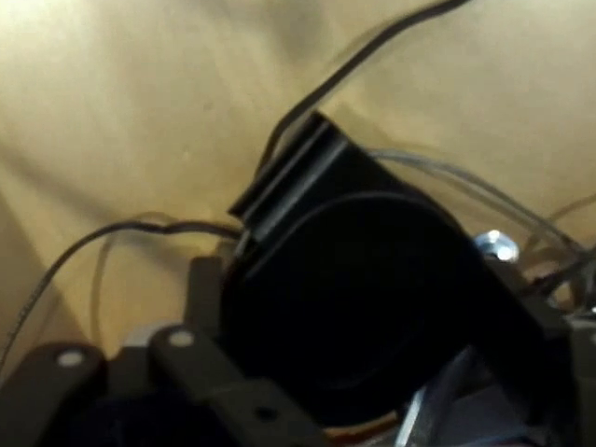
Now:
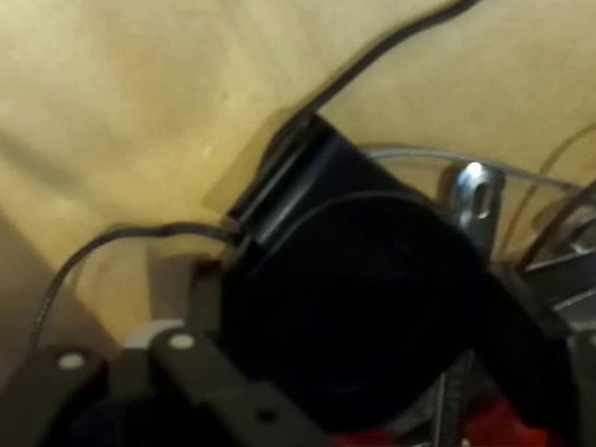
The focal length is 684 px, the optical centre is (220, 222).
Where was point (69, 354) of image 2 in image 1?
on the gripper
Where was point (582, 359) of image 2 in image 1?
on the gripper
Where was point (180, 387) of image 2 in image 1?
on the gripper
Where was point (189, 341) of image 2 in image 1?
on the gripper
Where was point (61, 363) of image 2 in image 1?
on the gripper
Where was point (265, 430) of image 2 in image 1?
on the gripper
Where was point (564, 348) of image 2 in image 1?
on the gripper
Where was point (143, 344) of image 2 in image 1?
on the gripper
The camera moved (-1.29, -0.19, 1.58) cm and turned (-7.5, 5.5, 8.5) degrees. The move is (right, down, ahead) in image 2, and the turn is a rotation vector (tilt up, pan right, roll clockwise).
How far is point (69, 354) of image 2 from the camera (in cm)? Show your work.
Match in image 1: it moves with the camera, so can't triangulate
Depth by eye ≈ 11.5 cm
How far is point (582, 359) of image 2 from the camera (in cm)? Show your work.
Match in image 1: it moves with the camera, so can't triangulate
Depth by eye ≈ 11.6 cm
